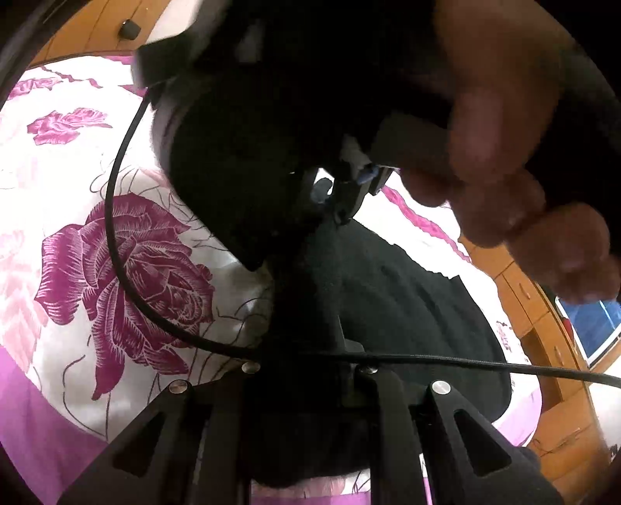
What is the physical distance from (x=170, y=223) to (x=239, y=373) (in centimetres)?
9.5

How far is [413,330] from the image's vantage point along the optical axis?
0.20 metres

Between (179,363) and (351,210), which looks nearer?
(179,363)

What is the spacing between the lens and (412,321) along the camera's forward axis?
8.30 inches

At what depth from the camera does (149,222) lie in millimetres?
112

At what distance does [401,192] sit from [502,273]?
4.798ft

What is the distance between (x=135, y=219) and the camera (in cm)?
10.6

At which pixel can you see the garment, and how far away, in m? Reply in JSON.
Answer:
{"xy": [388, 303], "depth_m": 0.206}

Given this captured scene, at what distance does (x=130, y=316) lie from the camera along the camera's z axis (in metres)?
0.08

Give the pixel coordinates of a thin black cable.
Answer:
(109,217)

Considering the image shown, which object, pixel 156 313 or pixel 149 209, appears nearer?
pixel 156 313

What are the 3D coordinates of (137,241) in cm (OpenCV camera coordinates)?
(-9.0, -1.0, 10.1)

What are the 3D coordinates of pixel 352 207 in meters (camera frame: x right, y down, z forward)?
(0.025, -0.032, 0.139)

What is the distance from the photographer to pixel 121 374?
0.208 ft

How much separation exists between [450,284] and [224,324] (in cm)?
34.9

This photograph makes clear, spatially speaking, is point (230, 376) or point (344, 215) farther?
point (344, 215)

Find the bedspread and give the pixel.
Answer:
(78, 186)

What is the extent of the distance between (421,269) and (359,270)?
0.469 ft

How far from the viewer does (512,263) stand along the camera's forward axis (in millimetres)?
1382

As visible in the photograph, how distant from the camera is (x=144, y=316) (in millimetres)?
84
